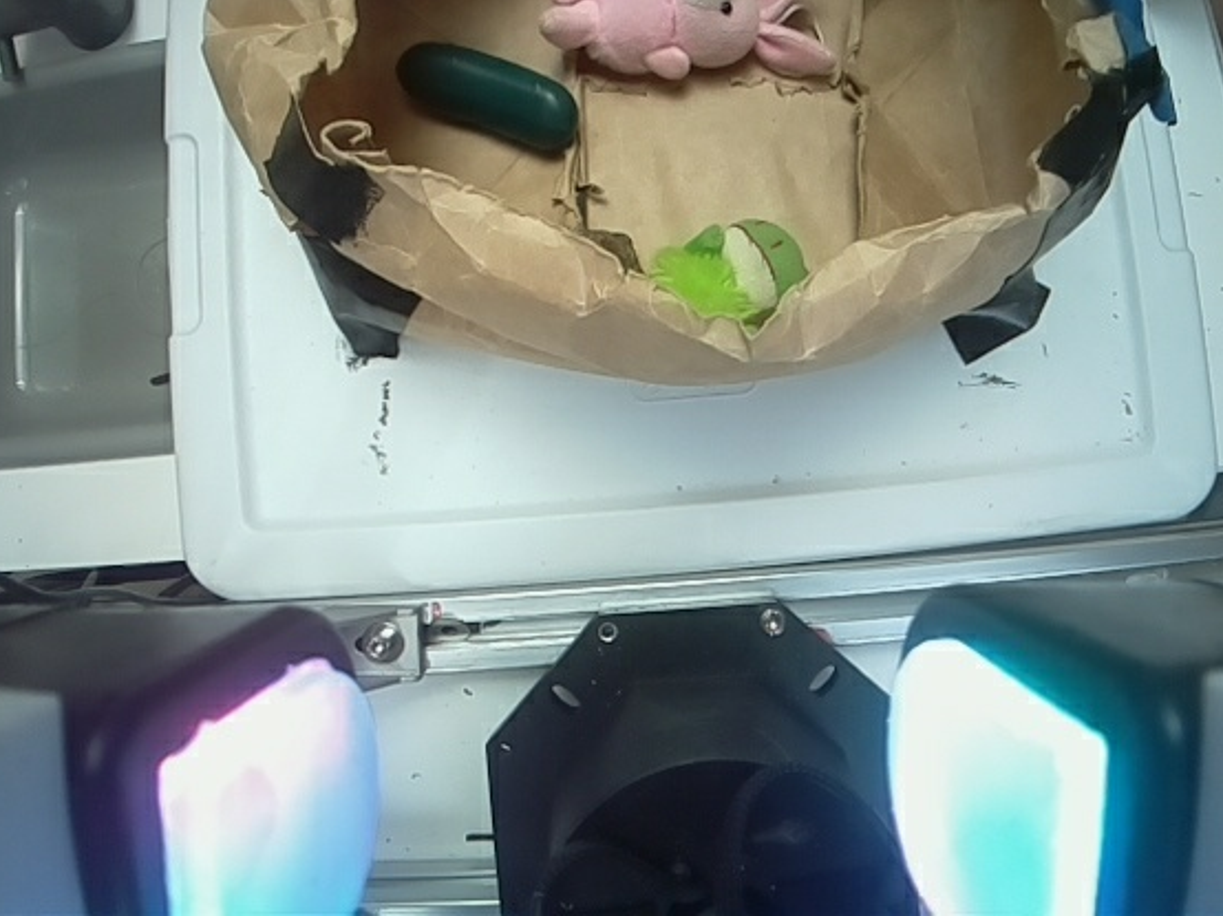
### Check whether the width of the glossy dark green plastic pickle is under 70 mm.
yep

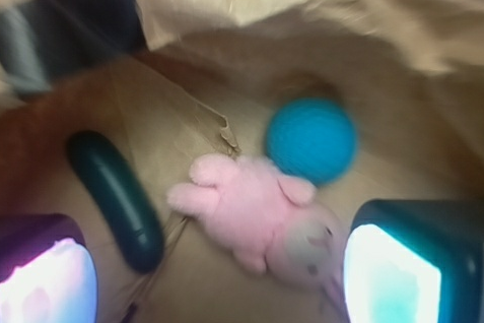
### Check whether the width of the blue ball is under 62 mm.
yep

